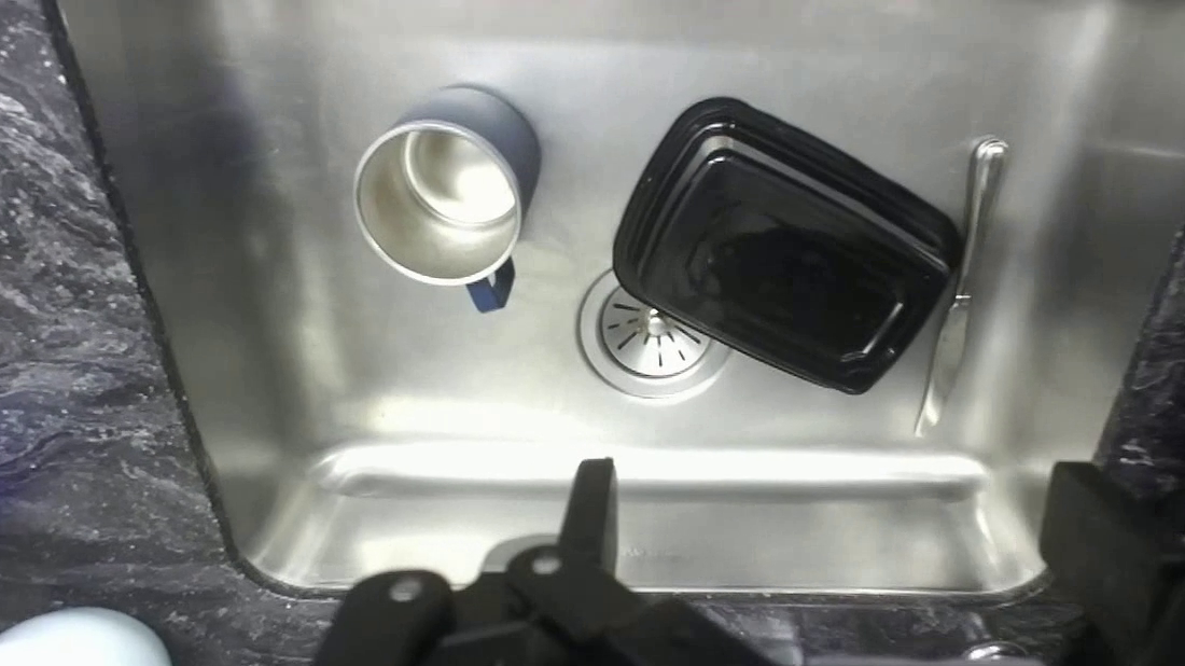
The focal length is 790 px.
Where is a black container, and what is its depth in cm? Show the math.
Pixel: (782, 249)
Edge pixels: (642, 175), (926, 319)
Apparent size = √((926 − 642)² + (319 − 175)²) = 318 px
Real size ≈ 20.4 cm
Depth = focal length × real size ÷ apparent size = 790 × 20.4 ÷ 318 = 50.7 cm
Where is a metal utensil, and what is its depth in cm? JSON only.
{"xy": [988, 154], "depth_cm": 50.1}
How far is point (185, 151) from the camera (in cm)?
44.8
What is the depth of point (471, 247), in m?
0.509
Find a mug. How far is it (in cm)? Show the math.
Pixel: (447, 170)
Edge pixels: (410, 278), (498, 97)
Apparent size = √((498 − 410)² + (278 − 97)²) = 201 px
Real size ≈ 12.0 cm
Depth = focal length × real size ÷ apparent size = 790 × 12.0 ÷ 201 = 47.2 cm
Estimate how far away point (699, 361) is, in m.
0.582
